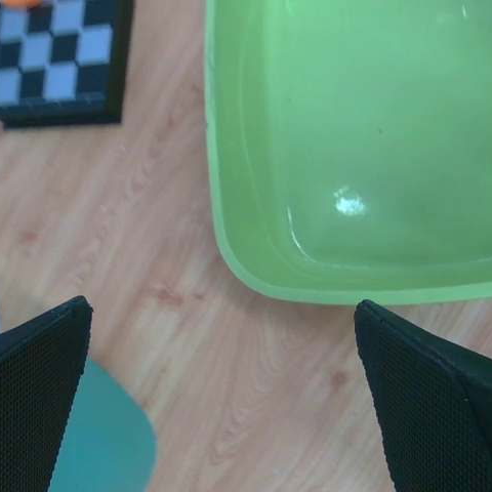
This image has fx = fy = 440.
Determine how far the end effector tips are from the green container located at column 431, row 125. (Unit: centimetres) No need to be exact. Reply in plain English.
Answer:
Right now, the green container located at column 431, row 125 is 25 cm from the gripper tips.
